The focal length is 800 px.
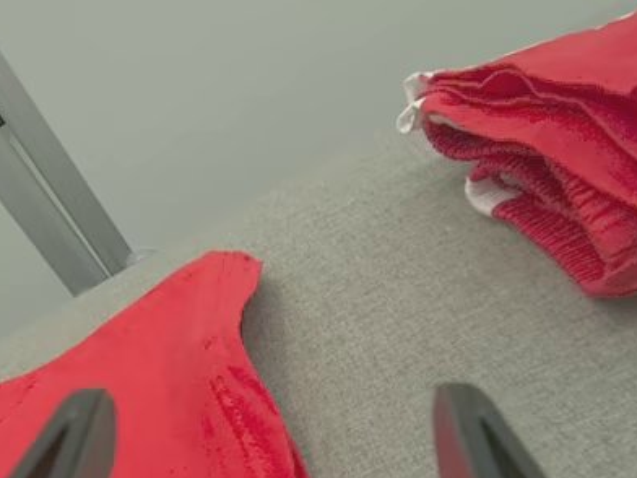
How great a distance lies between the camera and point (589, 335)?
23.1 cm

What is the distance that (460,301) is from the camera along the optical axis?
10.42 inches

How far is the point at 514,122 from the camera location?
250 millimetres

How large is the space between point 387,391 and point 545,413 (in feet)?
0.16

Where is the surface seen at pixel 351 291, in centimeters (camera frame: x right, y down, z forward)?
(1.2, 2.0, 29.3)

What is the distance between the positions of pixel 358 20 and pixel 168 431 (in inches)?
18.80

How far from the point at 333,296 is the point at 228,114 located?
406 mm

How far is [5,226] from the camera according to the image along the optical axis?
66.8 cm

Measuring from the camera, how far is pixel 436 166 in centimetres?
35.5

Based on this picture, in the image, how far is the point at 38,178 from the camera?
0.66 metres

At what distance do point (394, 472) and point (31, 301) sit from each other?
1.851ft

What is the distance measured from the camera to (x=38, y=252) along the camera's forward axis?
26.97 inches

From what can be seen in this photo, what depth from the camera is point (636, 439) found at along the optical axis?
0.644 ft

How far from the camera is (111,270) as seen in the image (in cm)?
71.6

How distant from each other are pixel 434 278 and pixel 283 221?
0.11 meters

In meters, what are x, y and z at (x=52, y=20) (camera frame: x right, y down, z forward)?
(-0.198, -0.161, 0.604)

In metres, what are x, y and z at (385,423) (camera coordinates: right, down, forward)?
(0.020, 0.054, 0.230)
